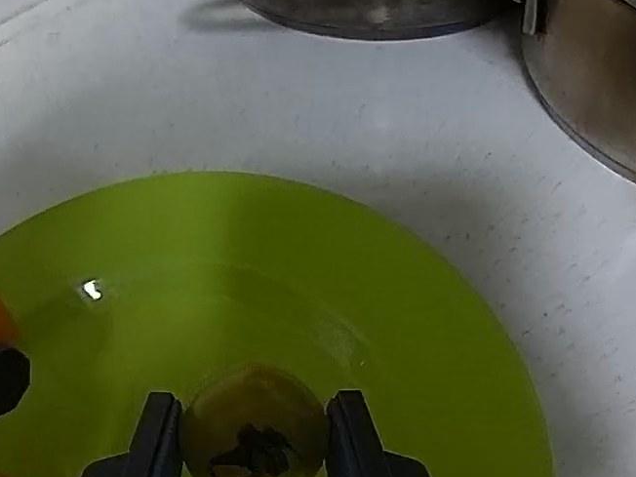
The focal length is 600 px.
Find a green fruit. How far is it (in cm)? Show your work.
Location: (253, 436)
Edges: (189, 469), (320, 404)
Span in the image = √((320 - 189)² + (469 - 404)²) = 146 px
Actual span ≈ 2.8 cm
Depth = focal length × actual span / span in the image = 600 × 2.8 / 146 = 11.5 cm
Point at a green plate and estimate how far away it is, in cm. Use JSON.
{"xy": [160, 282], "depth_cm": 20.6}
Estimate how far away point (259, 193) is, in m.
0.207
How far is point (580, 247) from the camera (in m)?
0.195
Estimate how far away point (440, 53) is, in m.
0.271
